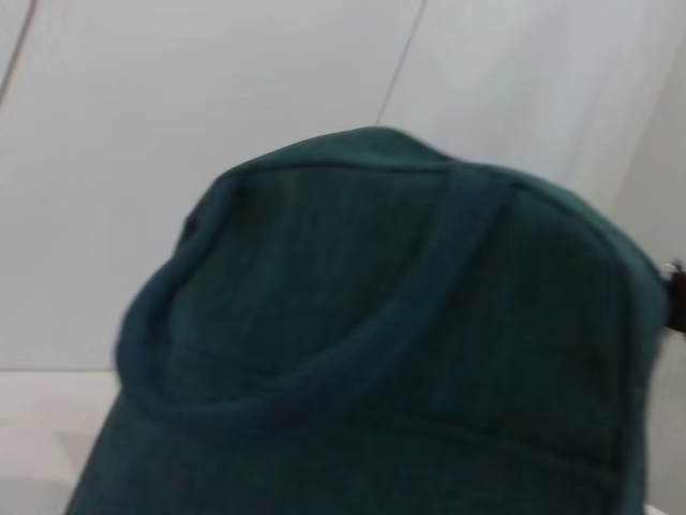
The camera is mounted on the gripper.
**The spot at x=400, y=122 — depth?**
737 millimetres.

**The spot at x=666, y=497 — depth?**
1549 millimetres.

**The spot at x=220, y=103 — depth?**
520 millimetres.

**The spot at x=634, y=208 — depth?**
1631 millimetres.

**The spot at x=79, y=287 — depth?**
477 millimetres.

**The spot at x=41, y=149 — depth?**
418 millimetres.

